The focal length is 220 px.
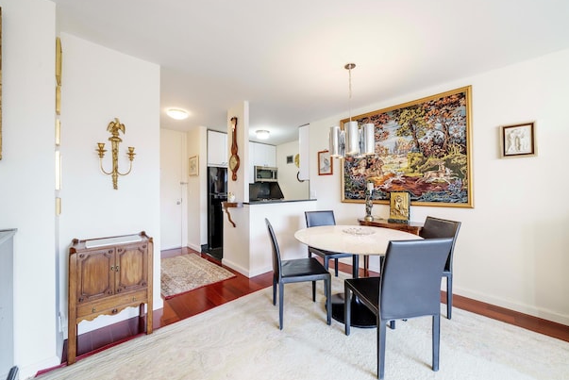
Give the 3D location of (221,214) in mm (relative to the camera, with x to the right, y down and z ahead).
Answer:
(-1280, 491, 4399)

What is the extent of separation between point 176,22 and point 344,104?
2.38 m

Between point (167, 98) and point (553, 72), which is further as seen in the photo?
point (167, 98)

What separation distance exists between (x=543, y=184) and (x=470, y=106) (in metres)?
1.02

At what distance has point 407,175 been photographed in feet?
9.71

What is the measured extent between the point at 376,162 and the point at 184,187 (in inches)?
148

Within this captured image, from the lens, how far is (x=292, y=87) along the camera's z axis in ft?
8.84

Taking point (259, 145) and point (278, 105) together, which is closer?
point (278, 105)

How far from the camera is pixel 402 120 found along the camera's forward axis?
9.84 ft

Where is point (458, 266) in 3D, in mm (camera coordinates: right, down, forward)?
(2012, 886, 2615)

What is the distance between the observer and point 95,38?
1790mm

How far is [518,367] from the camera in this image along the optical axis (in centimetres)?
153

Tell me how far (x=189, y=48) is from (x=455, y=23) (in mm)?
2137

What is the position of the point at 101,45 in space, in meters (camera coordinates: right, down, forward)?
(-1.62, -1.27, 1.89)

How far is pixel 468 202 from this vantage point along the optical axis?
251 cm

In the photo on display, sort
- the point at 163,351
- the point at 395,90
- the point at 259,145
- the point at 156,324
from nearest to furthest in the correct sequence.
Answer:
1. the point at 163,351
2. the point at 156,324
3. the point at 395,90
4. the point at 259,145

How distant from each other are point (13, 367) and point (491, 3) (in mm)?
3817

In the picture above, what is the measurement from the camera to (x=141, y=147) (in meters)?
2.11

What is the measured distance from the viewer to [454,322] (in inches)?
79.9

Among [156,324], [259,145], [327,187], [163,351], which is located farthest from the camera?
[259,145]

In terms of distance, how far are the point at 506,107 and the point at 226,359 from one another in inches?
135

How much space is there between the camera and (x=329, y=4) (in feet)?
4.82
